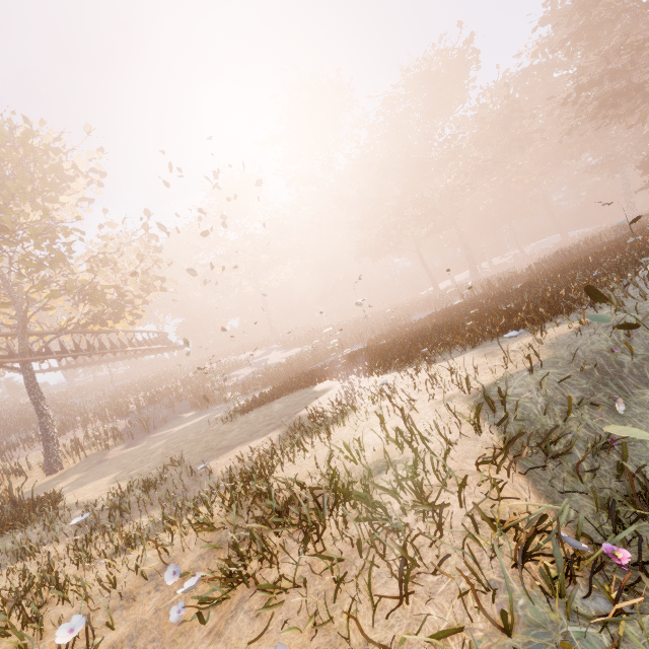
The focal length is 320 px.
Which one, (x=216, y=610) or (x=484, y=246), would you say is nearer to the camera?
(x=216, y=610)

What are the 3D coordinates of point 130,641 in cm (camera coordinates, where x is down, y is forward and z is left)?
(337, 346, 207)

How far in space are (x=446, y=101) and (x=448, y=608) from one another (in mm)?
61071

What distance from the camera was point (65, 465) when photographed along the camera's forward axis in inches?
720

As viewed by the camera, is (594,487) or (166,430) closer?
(594,487)

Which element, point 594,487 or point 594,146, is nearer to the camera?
point 594,487

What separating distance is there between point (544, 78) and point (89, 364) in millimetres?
74519

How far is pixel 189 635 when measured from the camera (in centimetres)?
328

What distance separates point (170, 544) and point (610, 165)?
69964 mm

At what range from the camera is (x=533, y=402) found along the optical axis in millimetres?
3514

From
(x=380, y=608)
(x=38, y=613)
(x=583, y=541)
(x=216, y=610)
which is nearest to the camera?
(x=380, y=608)

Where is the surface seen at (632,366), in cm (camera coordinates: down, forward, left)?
(51, 395, -375)

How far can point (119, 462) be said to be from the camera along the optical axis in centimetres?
1398

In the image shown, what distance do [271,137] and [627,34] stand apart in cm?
4639

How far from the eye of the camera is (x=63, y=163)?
21703 mm

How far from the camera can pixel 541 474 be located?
2.91 metres

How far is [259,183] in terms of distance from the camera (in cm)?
1330

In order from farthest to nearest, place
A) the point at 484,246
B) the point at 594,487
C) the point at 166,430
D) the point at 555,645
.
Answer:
the point at 484,246
the point at 166,430
the point at 594,487
the point at 555,645

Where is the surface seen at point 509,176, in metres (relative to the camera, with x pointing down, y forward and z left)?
(-26.10, 57.41, -32.74)

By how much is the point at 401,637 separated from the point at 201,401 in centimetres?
2422

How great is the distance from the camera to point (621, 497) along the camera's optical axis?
8.72ft

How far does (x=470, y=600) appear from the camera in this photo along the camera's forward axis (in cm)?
176

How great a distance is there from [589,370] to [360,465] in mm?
3105
